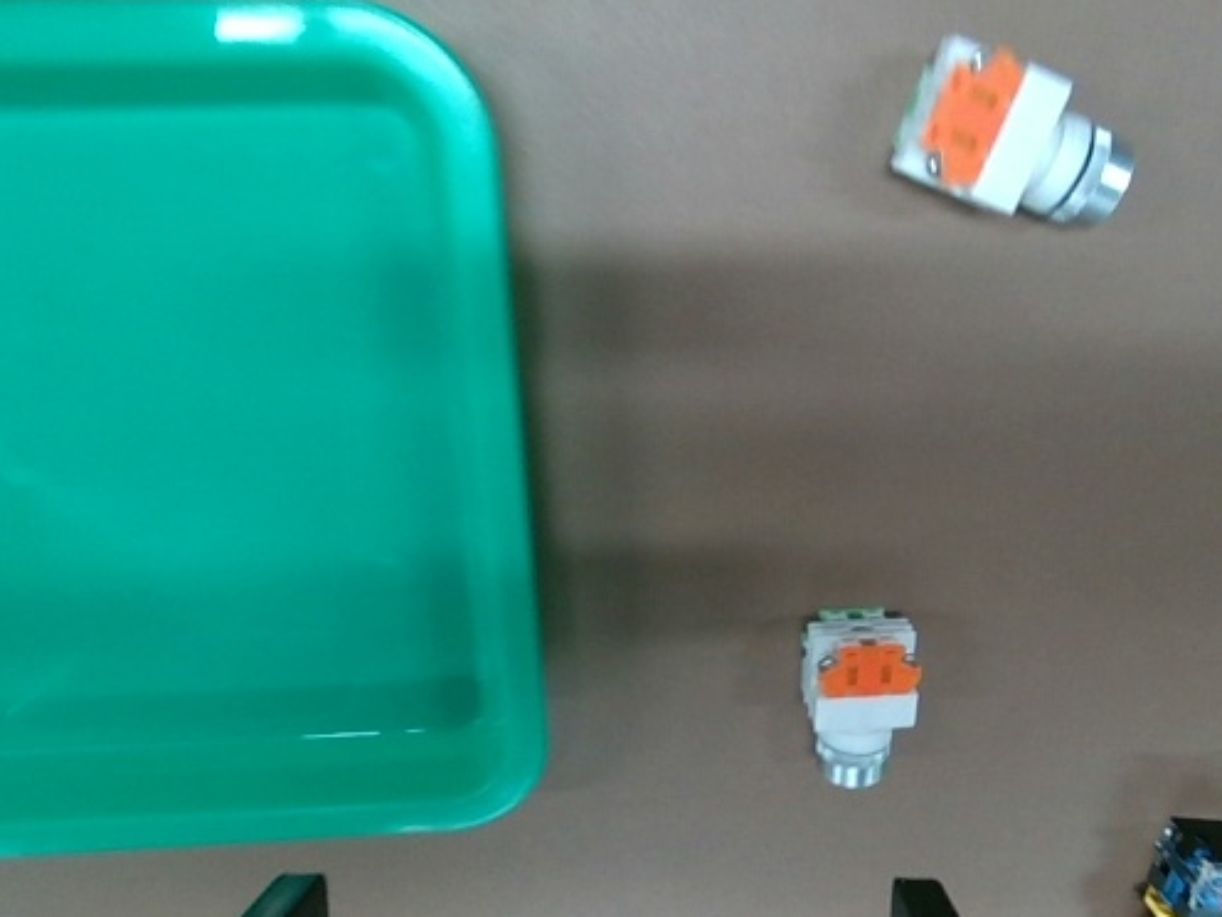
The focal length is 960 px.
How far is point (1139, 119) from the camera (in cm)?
29.1
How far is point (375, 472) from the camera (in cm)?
32.3
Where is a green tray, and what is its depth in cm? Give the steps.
Pixel: (208, 570)
Endpoints: (210, 1), (210, 841)
Apparent span = 841 - 1 = 840 px
Physical span ≈ 27.9 cm
Depth = focal length × physical span / apparent span = 960 × 27.9 / 840 = 31.9 cm
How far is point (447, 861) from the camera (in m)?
0.399
